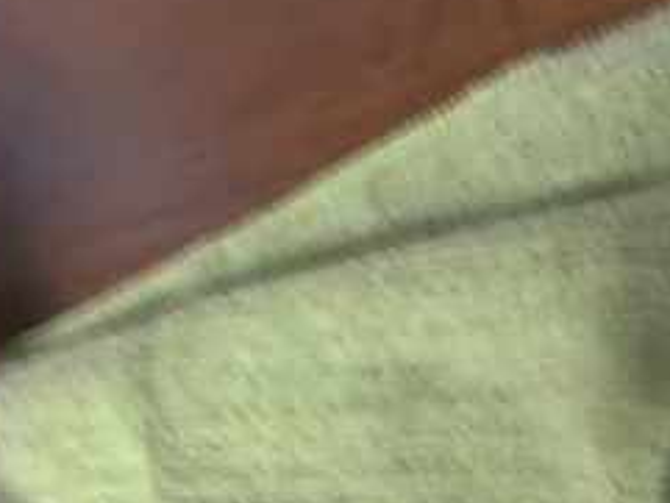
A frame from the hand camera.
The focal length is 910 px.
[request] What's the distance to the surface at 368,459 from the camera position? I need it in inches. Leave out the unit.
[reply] 7.5
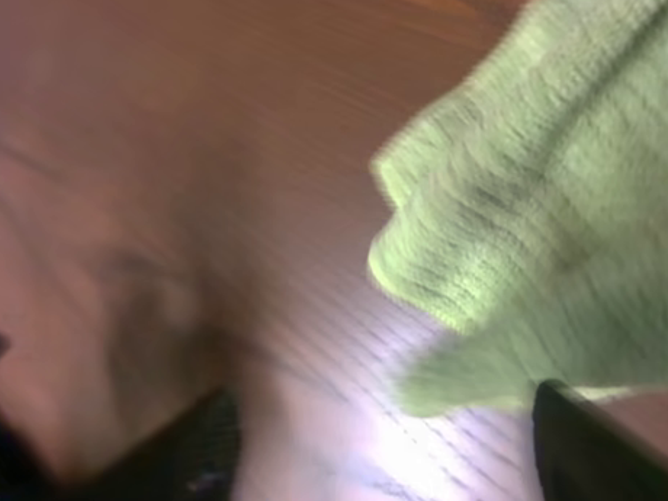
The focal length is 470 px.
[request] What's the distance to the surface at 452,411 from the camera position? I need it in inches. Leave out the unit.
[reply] 7.7
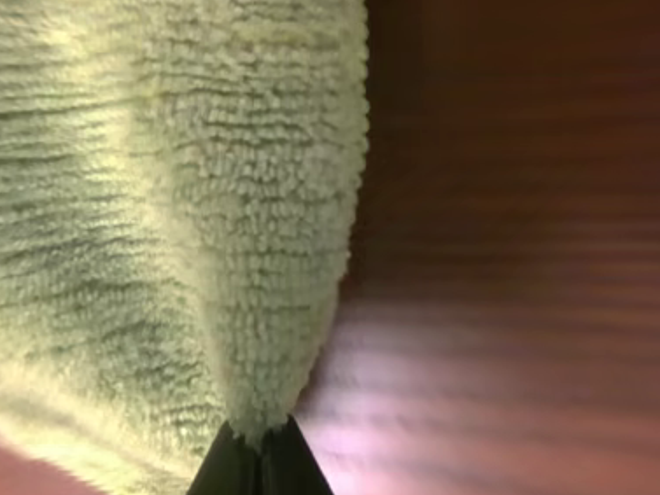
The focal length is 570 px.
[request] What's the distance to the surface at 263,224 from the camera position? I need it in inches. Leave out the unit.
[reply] 4.3
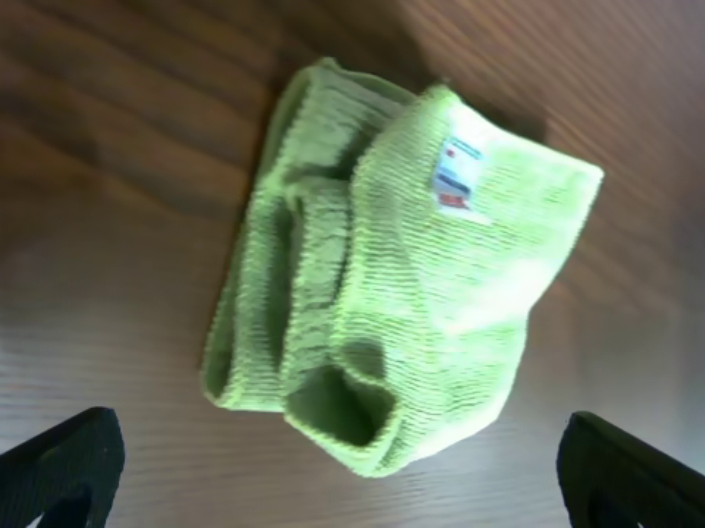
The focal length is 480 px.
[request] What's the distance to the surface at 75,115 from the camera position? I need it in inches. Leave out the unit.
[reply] 4.9
